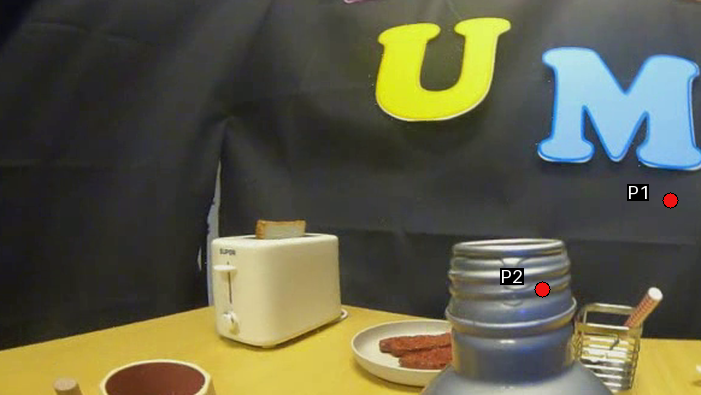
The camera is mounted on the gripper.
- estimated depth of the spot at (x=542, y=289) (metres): 0.073
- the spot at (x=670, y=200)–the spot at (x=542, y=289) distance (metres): 0.684
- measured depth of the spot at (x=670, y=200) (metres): 0.528
